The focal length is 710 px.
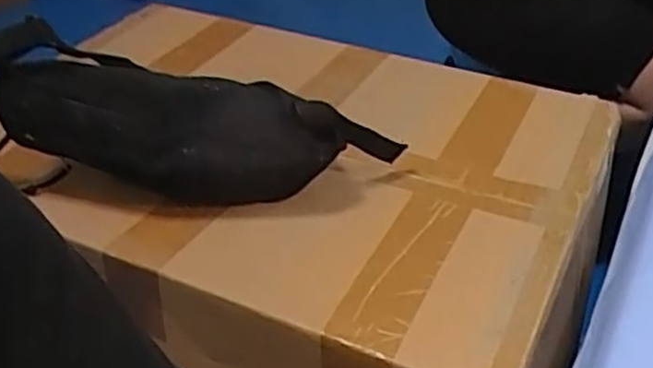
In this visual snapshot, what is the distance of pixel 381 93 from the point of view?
789 mm

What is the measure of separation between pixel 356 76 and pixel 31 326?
62.6 cm

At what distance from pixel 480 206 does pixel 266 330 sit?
21.9cm

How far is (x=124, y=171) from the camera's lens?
0.611 meters

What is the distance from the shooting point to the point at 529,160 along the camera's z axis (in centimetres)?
66.1

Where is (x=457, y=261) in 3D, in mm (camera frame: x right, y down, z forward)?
(103, 61, 558)

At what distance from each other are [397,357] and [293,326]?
0.079 metres

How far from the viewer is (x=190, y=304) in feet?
1.806

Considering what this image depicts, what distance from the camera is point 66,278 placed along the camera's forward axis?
26.9 cm

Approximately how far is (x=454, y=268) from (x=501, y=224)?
6.9 centimetres

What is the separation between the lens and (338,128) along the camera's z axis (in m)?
0.583

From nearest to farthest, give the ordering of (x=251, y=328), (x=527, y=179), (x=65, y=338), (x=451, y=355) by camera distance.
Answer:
1. (x=65, y=338)
2. (x=451, y=355)
3. (x=251, y=328)
4. (x=527, y=179)

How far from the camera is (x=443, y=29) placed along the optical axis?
4.915 feet

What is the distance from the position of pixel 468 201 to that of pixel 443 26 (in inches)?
37.43

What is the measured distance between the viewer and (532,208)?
60.1 centimetres

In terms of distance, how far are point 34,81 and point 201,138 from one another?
14.5cm

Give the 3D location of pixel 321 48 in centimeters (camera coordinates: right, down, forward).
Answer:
(-0.6, -16.4, 86.3)

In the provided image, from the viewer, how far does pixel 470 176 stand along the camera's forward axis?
25.28 inches

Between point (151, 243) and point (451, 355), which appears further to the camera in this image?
point (151, 243)

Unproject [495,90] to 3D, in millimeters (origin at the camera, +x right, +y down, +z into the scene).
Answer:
(180, -99, 752)

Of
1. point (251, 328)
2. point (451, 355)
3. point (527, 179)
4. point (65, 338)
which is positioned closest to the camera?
point (65, 338)

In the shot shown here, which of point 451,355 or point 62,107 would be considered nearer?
point 451,355

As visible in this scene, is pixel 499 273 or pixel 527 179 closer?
pixel 499 273
